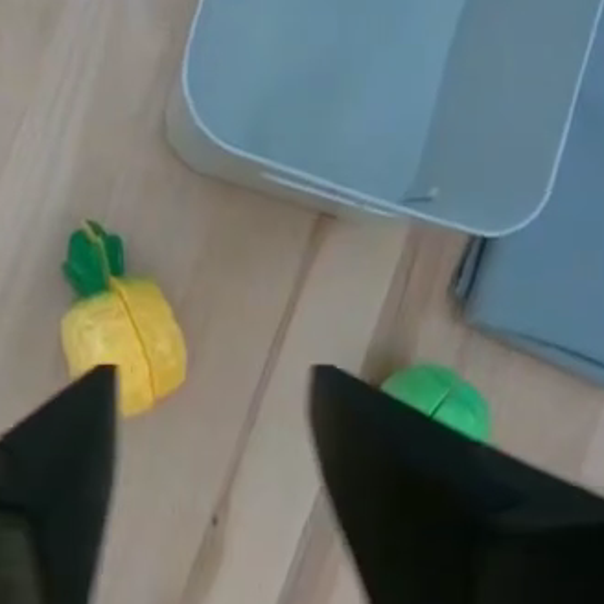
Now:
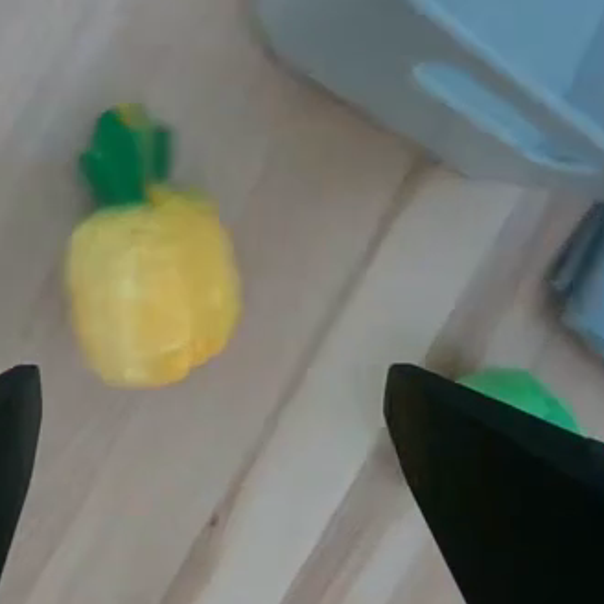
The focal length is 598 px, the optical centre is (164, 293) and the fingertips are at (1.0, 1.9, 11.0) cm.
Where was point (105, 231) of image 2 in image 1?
[81, 314]
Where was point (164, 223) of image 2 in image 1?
[121, 302]
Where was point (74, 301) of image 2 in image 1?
[69, 365]
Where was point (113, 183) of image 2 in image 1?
[85, 281]
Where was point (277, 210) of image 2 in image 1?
[216, 274]
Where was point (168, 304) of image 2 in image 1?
[130, 357]
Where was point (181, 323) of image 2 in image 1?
[140, 368]
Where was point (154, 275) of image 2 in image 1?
[118, 338]
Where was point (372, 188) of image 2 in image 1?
[287, 244]
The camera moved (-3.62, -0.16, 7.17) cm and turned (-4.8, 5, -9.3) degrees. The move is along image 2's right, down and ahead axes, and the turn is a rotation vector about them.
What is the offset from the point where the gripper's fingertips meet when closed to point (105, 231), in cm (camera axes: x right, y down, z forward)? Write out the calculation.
Same point in image 1: (81, 314)
Lens distortion: small
With the camera's turn undone = (81, 314) rotated by (4.8, -5, 9.3) degrees = (29, 246)
Shift in x = 29 - 105 = -76 px
Pixels from centre = 29 - 164 = -135 px
Depth = (focal length * move right - pixels from centre * move ahead) / shift = (598 * (-3.62) - (-135) * 7.17) / (-76) = (-2164.76 - (-967.95)) / (-76) = -1196.81 / (-76) = 15.7 cm
Right of the camera = (x - centre x) * depth / focal length = (105 - 164) * 15.7 / 598 = -1.5 cm
Down from the camera = (y - centre y) * depth / focal length = (231 - 293) * 15.7 / 598 = -1.6 cm
Offset = (right, down, depth) - fingertips = (-1.5, -1.6, 15.7) - (1.0, 1.9, 11.0) = (-2.5, -3.5, 4.7) cm
If I closed now, would that point be between the fingertips? no
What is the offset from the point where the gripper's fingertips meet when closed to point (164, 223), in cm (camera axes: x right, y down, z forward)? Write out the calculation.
Same point in image 1: (121, 302)
Lens distortion: small
With the camera's turn undone = (121, 302) rotated by (4.8, -5, 9.3) degrees = (71, 240)
Shift in x = 71 - 164 = -93 px
Pixels from centre = 71 - 164 = -93 px
Depth = (focal length * move right - pixels from centre * move ahead) / shift = (598 * (-3.62) - (-93) * 7.17) / (-93) = (-2164.76 - (-666.81)) / (-93) = -1497.95 / (-93) = 16.1 cm
Right of the camera = (x - centre x) * depth / focal length = (164 - 164) * 16.1 / 598 = 0.0 cm
Down from the camera = (y - centre y) * depth / focal length = (223 - 293) * 16.1 / 598 = -1.9 cm
Offset = (right, down, depth) - fingertips = (0.0, -1.9, 16.1) - (1.0, 1.9, 11.0) = (-1.0, -3.8, 5.1) cm
If I closed now, would that point be between the fingertips? no
